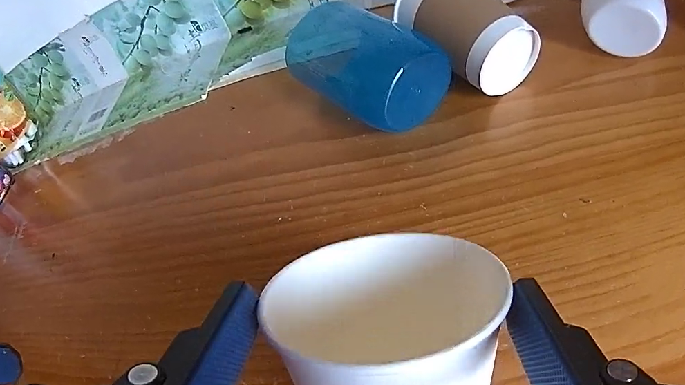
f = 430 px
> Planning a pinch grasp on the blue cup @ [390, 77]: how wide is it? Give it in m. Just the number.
0.063
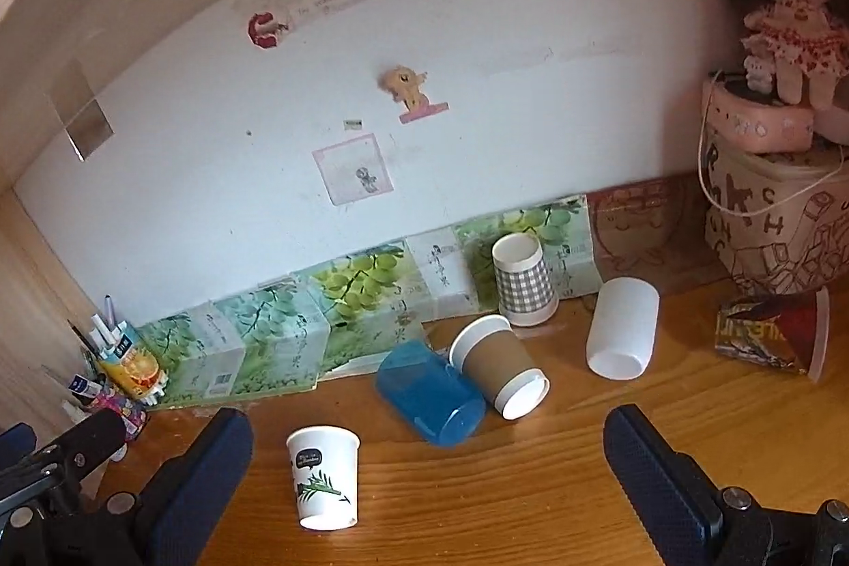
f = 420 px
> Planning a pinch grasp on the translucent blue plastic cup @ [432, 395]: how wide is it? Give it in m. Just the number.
0.065
